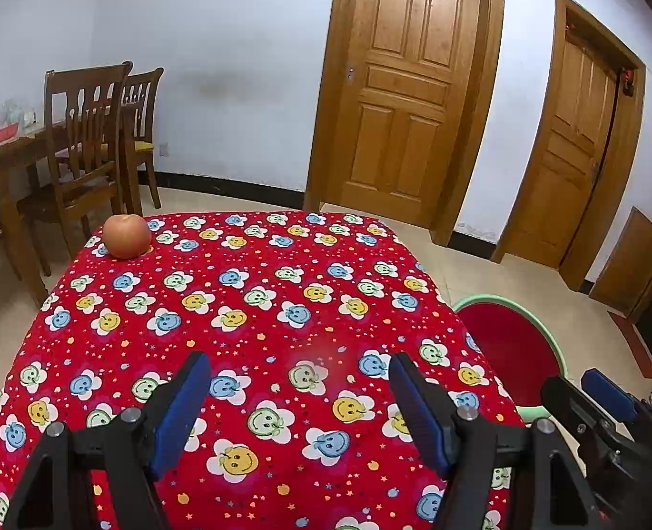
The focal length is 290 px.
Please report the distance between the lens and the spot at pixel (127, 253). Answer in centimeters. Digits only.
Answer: 34.5
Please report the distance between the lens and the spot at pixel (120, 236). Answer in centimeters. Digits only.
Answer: 33.2
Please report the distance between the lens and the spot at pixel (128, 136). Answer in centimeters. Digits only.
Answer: 104.7
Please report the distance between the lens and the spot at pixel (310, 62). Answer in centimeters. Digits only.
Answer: 138.4
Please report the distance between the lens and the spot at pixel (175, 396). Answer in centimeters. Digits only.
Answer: 7.5
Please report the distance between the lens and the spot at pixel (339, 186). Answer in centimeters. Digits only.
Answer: 197.9
